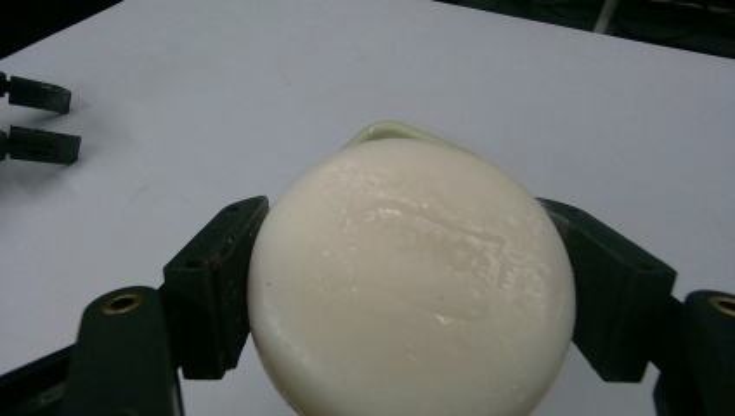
The depth of point (82,200) is 270 millimeters.
The distance separating point (19,68) and point (82,200) is roughly 260 millimeters.
For point (479,271) versus point (692,155), the deeper object is point (692,155).
In this image, the depth of point (687,181) is roughly 223 millimeters.
When point (241,174) and point (19,68) are compared by distance to the camera, the closer is point (241,174).
The direct distance between point (241,174) and point (522,278) works out to 234 millimeters.
The image puts point (522,278) at a depth of 68 millimeters.
